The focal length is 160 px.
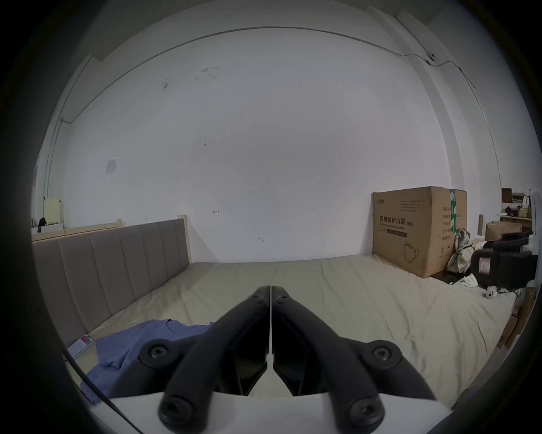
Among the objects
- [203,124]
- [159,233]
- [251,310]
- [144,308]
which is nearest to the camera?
[251,310]

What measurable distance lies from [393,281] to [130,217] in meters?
2.070

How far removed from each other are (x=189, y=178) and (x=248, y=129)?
0.605 meters

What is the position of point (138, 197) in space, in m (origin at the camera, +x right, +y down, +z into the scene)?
(-1.227, -0.187, 1.143)

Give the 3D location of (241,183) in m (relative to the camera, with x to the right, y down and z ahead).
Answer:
(-0.219, -0.253, 1.148)

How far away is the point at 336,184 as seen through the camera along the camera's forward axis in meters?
1.137

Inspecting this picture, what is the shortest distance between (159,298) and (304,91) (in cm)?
175.7

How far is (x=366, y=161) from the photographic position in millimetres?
1113

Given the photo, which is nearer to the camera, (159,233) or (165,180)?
(159,233)

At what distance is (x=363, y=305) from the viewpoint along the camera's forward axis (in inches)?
19.73

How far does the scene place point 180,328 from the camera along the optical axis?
15.44 inches

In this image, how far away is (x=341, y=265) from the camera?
3.162 ft

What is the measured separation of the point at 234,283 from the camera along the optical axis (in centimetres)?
80.7

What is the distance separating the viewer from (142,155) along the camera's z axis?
1122 millimetres

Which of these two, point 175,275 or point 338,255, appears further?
point 338,255

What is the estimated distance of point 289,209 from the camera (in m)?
1.157

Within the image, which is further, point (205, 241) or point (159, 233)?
point (205, 241)

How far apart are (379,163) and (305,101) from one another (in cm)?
81.5

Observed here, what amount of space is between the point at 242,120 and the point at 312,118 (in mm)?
562

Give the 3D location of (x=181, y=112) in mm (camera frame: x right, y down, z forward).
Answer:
(-818, -955, 1098)

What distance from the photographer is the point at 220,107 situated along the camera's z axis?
3.611ft

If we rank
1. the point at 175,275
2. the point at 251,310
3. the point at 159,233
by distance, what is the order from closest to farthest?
1. the point at 251,310
2. the point at 159,233
3. the point at 175,275

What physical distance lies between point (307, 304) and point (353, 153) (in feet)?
3.721
